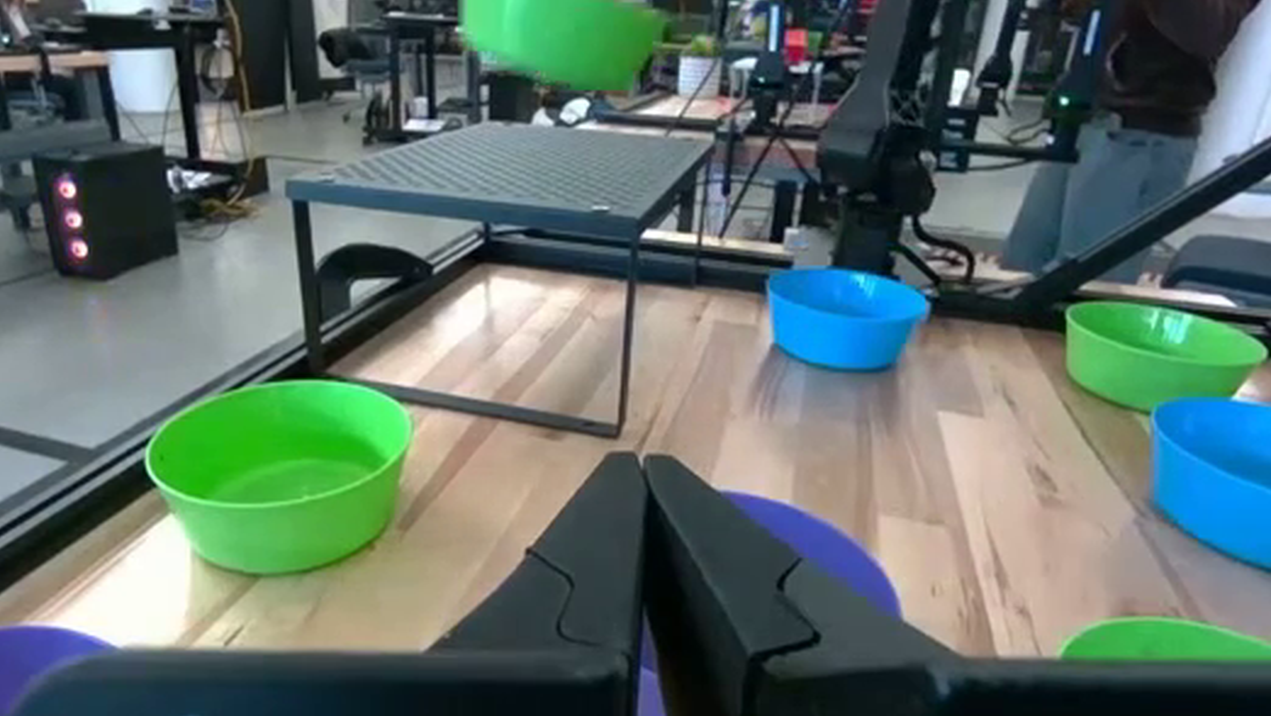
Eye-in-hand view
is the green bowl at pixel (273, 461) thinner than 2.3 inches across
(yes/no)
No.
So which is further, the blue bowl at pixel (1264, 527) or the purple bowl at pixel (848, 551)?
blue bowl
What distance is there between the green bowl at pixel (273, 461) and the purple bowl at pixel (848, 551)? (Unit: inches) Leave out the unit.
11.4
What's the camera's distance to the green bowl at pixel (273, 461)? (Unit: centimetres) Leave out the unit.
41.9
